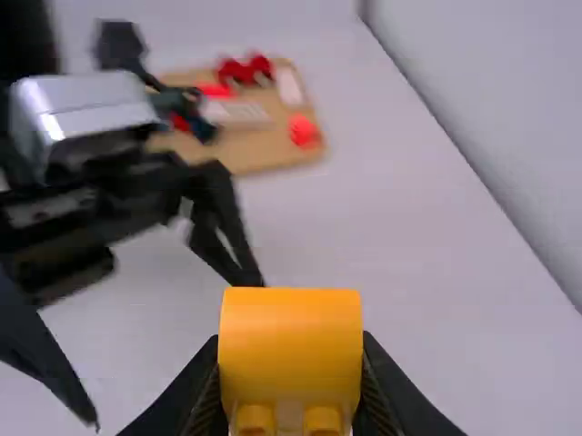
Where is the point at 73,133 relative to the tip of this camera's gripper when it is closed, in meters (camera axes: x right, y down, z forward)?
(-0.077, -0.066, 0.028)

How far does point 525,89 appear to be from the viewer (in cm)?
39.5

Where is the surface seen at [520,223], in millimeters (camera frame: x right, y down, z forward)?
(282, 2, 436)

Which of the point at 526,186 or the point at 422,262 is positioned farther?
the point at 526,186

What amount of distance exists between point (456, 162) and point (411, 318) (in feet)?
0.795

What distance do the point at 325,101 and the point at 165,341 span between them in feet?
1.389

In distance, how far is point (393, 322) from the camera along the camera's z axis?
354mm

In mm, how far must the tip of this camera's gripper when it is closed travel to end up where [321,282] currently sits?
291

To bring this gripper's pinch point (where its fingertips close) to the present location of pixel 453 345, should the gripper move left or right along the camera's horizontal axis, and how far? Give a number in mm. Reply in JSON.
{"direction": "right", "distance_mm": 153}

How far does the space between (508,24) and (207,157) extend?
40.0 cm

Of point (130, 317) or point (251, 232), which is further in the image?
point (251, 232)

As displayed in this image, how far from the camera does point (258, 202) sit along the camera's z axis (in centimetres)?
45.2

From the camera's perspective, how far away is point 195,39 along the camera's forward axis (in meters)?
0.705

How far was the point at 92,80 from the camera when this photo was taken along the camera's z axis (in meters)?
0.130

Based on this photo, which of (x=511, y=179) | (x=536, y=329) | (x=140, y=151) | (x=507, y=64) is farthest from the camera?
(x=511, y=179)

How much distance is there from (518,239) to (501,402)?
18.7 cm

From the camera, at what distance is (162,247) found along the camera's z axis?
0.416m

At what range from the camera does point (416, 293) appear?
1.216 ft

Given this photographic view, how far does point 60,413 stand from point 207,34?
2.200ft

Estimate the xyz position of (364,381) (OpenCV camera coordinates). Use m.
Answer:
(0.015, 0.034, 0.076)

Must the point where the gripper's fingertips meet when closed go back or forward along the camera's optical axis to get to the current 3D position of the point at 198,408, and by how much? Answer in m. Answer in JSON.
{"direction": "back", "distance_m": 0.033}

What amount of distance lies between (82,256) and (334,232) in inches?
11.01

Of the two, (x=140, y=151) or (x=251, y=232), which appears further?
(x=251, y=232)

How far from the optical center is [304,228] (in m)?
0.426

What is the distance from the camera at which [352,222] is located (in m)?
0.429

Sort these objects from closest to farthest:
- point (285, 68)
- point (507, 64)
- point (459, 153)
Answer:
point (507, 64) → point (459, 153) → point (285, 68)

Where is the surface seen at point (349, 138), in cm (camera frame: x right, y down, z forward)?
(8.3, -12.1, 51.7)
